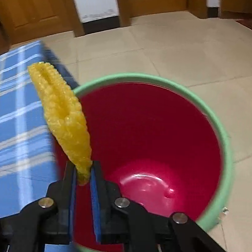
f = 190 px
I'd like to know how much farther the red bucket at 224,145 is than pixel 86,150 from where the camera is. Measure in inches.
2.5 inches
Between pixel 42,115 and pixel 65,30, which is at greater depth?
pixel 65,30
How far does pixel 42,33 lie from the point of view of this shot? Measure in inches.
67.4 inches
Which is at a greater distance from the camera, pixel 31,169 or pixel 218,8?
pixel 218,8
